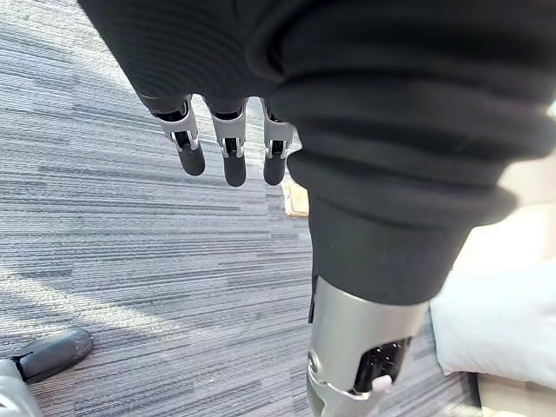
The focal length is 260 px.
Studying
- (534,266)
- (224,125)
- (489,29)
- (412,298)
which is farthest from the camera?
(534,266)

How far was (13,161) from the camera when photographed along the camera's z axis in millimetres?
491

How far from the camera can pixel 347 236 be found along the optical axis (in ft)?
0.20

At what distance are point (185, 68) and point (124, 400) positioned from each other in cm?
65.8

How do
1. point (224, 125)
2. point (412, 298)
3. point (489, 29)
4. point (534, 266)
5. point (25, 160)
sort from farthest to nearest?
point (534, 266)
point (25, 160)
point (224, 125)
point (412, 298)
point (489, 29)

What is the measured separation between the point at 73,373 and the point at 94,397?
59mm

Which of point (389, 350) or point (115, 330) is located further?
point (115, 330)

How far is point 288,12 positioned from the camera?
0.05 m

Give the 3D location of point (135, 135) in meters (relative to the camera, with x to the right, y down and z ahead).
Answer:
(-0.343, -0.187, 0.601)

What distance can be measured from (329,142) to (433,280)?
1.67 inches

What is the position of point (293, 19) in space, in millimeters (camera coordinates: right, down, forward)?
(2, -39, 52)

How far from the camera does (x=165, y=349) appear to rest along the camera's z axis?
558mm

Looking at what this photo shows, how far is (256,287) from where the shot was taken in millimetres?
677

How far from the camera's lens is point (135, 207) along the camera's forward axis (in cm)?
57.3

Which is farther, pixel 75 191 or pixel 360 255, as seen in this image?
pixel 75 191

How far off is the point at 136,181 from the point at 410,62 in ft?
2.11

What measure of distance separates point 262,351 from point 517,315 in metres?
0.89

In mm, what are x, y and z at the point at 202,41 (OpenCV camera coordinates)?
(-20, -42, 62)

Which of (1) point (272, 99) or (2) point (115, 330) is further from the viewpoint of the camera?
(2) point (115, 330)

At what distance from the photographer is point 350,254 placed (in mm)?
61

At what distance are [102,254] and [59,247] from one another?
7.1cm

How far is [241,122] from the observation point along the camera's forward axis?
0.483ft

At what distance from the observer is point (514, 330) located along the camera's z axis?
0.91m
